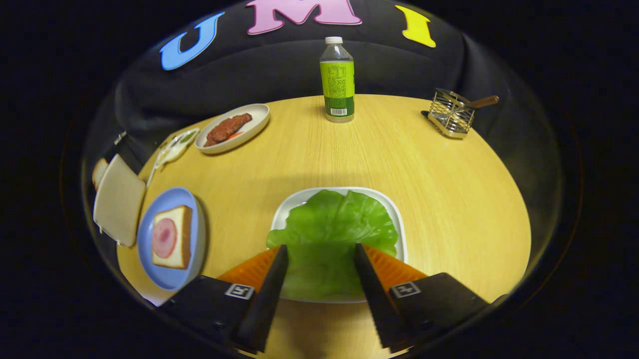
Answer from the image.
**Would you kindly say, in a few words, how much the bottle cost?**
The photo can't tell me that.

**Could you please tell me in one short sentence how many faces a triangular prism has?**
A triangular prism has five faces.

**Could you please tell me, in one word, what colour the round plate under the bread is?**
Blue

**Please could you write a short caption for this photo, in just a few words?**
Gripper above food on a table

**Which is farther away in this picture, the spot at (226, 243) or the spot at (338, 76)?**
The spot at (338, 76)

